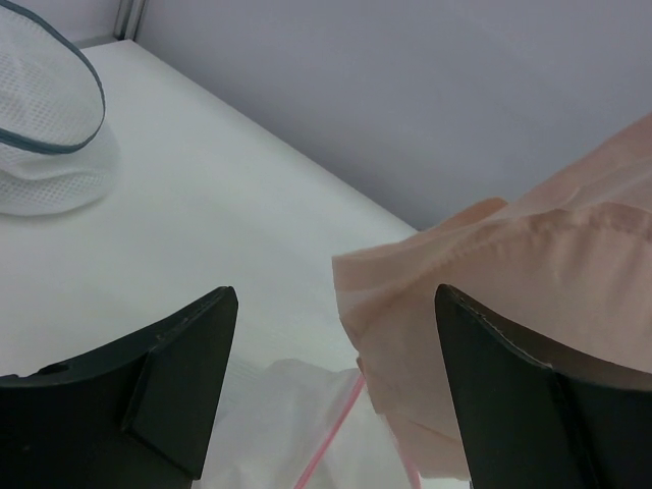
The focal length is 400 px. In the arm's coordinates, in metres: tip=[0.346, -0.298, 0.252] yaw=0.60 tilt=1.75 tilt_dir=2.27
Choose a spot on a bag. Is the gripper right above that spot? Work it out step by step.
Bag: pixel (557, 259)
Where the gripper would land: below the image
Error right in the image ≈ 0.065 m
Error up in the image ≈ 0.005 m
Image right, in the arm's axes = (cos(yaw), sin(yaw)) = (cos(0.60), sin(0.60)) = (0.825, 0.565)
Image up, in the arm's axes = (-sin(yaw), cos(yaw)) = (-0.565, 0.825)
Move = error right · image right + error up · image up = 0.065 · (0.825, 0.565) + 0.005 · (-0.565, 0.825) = (0.051, 0.041) m
New position = tip + move = (0.346, -0.298) + (0.051, 0.041) = (0.397, -0.257) m
Distance to move = √(0.051² + 0.041²) = 0.065 m
Lined up (within 0.02 m)? 0.065 ≥ 0.02, so no
